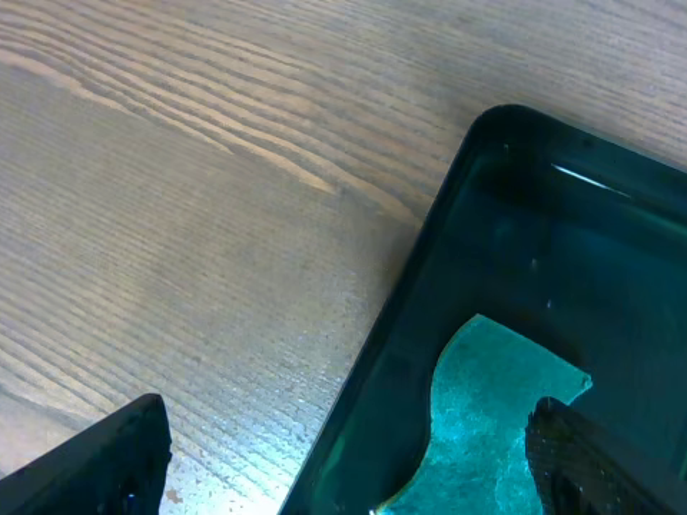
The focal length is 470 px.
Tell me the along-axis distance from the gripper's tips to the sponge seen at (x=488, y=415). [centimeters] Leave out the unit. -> 10.1
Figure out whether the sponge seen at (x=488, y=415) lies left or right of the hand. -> right
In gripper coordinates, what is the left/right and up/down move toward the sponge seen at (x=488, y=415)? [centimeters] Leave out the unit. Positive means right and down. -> (6.9, 9.9)
